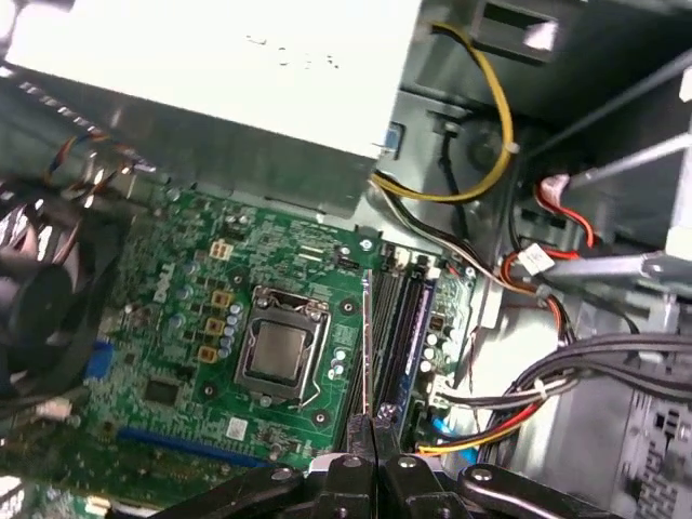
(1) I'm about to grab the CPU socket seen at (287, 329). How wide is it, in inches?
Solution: around 2.0 in
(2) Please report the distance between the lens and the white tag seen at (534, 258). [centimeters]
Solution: around 22.0 cm
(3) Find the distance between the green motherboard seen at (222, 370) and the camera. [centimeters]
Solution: around 28.1 cm
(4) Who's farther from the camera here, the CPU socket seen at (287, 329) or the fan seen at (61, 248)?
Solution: the CPU socket
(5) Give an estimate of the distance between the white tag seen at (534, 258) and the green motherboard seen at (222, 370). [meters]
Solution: around 0.202 m
